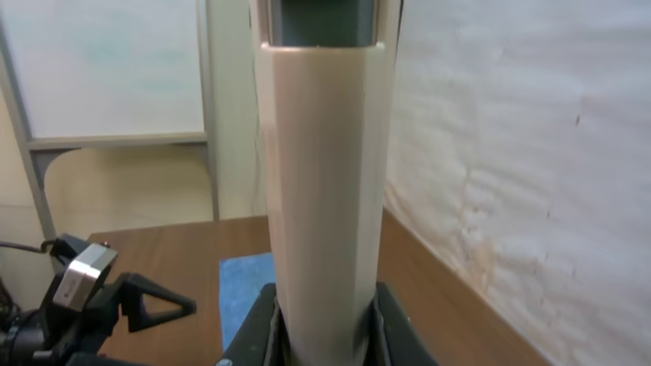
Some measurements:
> Can you tell me whether the surface at column 603, row 87 or the pale framed panel at column 112, row 70 is closer to the camera?
surface at column 603, row 87
> Give an estimate of the distance between the surface at column 510, row 59 and the surface at column 26, row 153. (in centimetres)
151.8
> How far off is the surface at column 26, row 153 from whoever took this picture in centimetres?
118.6
> How much distance separates the camera from the surface at column 533, row 220 in centimetres?
54.3
> Which one is deeper in the image, the surface at column 59, row 44 or the surface at column 482, row 69?
surface at column 59, row 44
> How much distance lies between the surface at column 603, row 87 and the surface at column 533, row 220, point to point in centimetres?
21.5
> I wonder if the surface at column 510, row 59 is further away from the camera than the surface at column 613, row 158. Reply YES or NO.
YES
